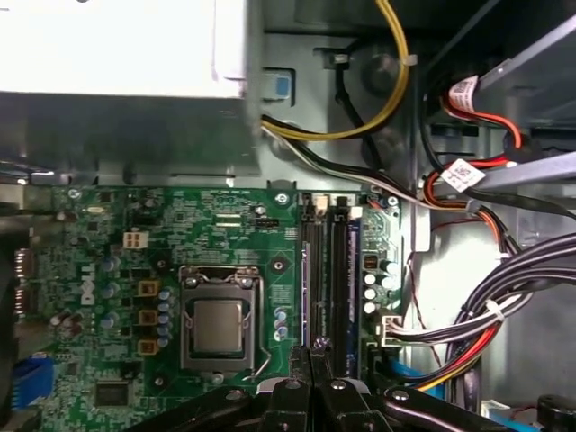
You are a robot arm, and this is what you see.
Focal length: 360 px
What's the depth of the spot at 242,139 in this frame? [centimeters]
13.6

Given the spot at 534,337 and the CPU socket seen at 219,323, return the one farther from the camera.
spot at 534,337

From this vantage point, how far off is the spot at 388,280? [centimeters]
22.7

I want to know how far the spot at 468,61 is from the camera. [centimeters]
17.8

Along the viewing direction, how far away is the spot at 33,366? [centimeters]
21.4

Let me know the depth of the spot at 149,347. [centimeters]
22.2

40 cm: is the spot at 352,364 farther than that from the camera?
no

